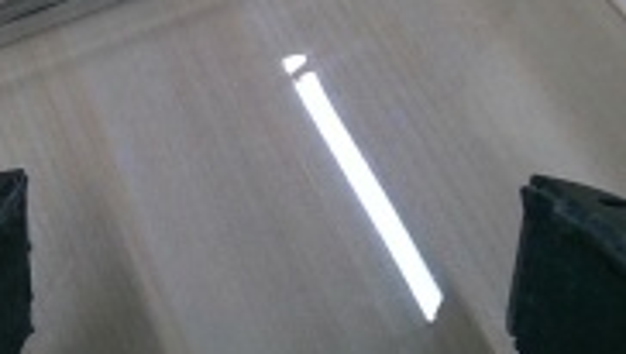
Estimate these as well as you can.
(1) Quick one: depth of point (448, 352)?
Solution: Roughly 4.5 in.
(2) what's the real distance point (132, 311) to point (159, 238)
Solution: roughly 0.5 in
(3) What distance separates point (12, 32) from the camera?
Solution: Somewhere near 5.2 in.
(4) i need the depth for point (139, 235)
Solution: Approximately 4.6 in.
(5) Depth of point (159, 238) from the viewer?
Solution: I'd say 4.6 in.
(6) Let me check the distance from point (448, 352) to point (445, 149).
Solution: I'd say 1.3 in.
(7) What is the distance between the camera and point (328, 128)?
Solution: Approximately 5.1 in.
